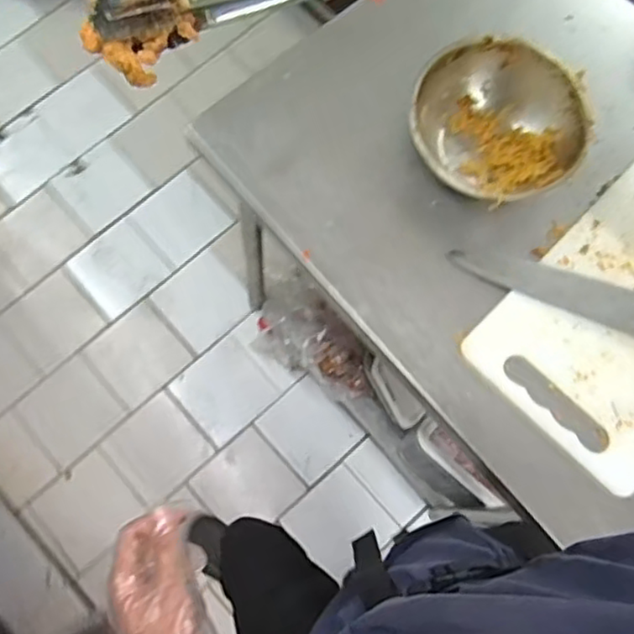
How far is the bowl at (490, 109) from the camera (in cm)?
76.0
